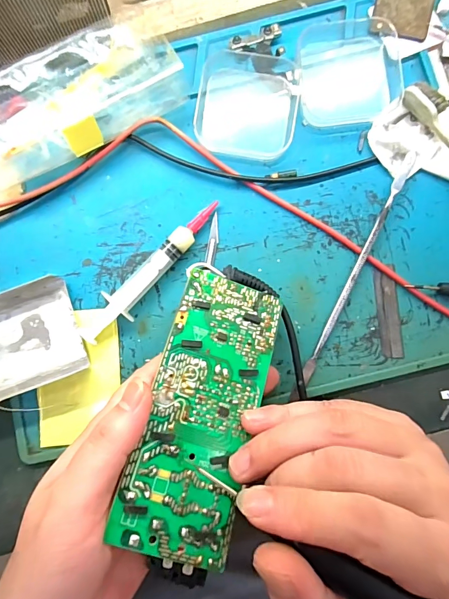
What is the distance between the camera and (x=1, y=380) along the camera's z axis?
229 millimetres

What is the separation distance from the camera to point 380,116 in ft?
0.783

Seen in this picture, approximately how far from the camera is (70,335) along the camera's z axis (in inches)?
8.95

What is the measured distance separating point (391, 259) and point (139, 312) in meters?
0.164

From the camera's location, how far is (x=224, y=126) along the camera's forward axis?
0.238 m

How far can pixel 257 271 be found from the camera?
23.6 centimetres

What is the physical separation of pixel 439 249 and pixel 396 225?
0.099ft

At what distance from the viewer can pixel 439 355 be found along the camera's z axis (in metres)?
0.234

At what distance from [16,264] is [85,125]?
3.95 inches

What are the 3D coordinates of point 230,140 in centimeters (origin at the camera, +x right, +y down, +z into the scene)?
(0.3, -10.6, 23.9)

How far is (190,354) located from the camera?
0.627ft

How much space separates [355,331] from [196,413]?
0.113 metres

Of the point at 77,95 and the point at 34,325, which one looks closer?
the point at 77,95

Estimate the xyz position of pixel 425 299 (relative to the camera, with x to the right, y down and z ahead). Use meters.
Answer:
(0.123, 0.000, 0.232)

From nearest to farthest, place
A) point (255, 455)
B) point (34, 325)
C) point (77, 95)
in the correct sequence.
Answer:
point (255, 455) → point (77, 95) → point (34, 325)

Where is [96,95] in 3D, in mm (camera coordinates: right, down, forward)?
(-74, -118, 202)

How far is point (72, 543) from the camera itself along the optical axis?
14.8 cm

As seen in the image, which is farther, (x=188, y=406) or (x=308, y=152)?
(x=308, y=152)

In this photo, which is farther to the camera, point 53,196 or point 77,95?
point 53,196

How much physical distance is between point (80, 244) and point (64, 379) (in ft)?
0.284

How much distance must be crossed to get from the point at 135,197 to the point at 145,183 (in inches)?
0.46

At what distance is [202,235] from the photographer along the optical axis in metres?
0.237

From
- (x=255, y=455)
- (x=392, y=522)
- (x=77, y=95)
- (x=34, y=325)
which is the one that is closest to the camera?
(x=392, y=522)
